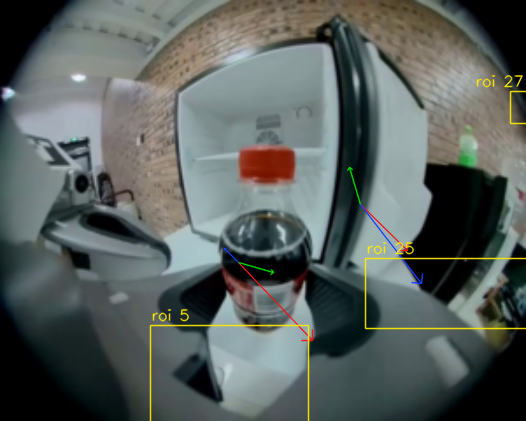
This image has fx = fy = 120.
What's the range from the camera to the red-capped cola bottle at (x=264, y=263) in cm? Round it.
about 5 cm
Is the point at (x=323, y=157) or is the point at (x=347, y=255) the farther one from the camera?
the point at (x=323, y=157)
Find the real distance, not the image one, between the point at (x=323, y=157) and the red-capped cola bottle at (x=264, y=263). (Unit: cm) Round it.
about 26 cm
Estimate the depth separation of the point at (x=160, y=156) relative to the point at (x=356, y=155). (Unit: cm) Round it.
about 77 cm
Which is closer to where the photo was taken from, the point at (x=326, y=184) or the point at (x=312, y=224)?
the point at (x=326, y=184)
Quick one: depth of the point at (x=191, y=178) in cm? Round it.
about 34 cm
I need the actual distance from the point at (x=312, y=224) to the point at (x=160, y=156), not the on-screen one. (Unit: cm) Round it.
about 134 cm
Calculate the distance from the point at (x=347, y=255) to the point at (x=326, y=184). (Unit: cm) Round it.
about 13 cm
